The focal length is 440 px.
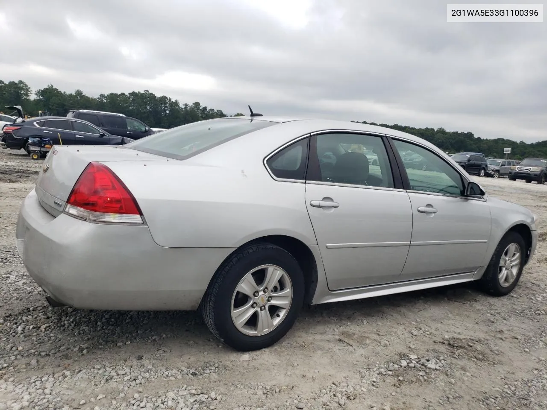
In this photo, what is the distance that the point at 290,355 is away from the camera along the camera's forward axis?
109 inches

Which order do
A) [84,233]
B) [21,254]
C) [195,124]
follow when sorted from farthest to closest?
1. [195,124]
2. [21,254]
3. [84,233]

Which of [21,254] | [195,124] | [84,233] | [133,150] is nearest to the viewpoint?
[84,233]

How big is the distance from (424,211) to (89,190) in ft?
7.96

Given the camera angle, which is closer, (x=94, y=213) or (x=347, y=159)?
(x=94, y=213)

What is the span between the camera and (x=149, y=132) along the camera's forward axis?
1839cm

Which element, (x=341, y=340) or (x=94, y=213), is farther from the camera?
(x=341, y=340)

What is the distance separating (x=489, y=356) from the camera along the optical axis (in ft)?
9.80

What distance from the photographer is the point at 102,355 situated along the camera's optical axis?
2555 millimetres

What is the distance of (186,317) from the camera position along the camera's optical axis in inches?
125

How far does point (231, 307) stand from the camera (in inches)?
101

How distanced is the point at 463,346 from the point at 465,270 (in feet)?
3.32

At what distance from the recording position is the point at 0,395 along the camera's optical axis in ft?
6.91

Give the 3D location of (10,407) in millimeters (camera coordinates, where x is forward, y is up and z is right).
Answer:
(2029, -932, -1212)

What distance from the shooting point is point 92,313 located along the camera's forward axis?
307cm

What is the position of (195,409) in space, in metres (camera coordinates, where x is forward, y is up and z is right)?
(2.14, -1.00, -0.38)

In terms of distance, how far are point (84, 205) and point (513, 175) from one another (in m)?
29.7

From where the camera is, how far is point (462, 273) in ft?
13.0

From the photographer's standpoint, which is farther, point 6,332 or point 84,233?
point 6,332

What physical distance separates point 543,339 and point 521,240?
129cm

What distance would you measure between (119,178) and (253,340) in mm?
1262

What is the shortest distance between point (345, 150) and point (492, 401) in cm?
184

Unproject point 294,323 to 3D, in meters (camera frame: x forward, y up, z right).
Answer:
(3.12, -0.84, 0.15)
